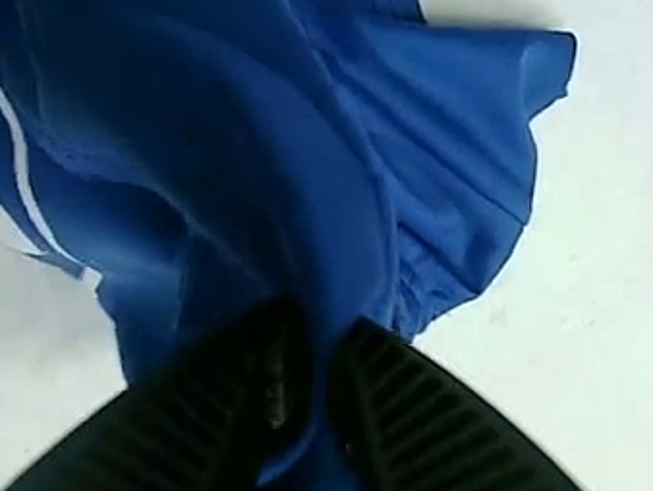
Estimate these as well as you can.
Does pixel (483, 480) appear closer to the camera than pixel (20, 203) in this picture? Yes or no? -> yes
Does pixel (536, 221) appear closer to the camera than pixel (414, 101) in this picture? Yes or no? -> no
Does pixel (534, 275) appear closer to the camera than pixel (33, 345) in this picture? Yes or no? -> no
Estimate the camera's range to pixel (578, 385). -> 0.316 m
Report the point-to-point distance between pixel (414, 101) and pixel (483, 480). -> 0.174 m
